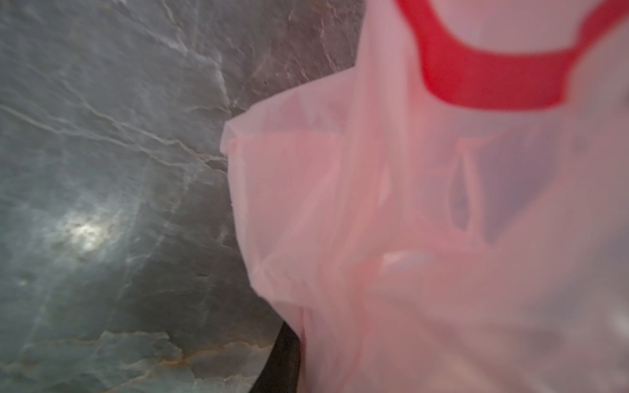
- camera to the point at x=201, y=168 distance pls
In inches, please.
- ~2.9 inches.
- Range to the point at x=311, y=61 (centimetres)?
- ~8.3 centimetres.
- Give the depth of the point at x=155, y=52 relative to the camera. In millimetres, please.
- ~62 millimetres.
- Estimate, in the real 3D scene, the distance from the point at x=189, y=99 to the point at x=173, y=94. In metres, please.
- ~0.004 metres.
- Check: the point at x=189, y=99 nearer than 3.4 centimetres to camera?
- No.
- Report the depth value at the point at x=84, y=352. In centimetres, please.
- ~6.7 centimetres.
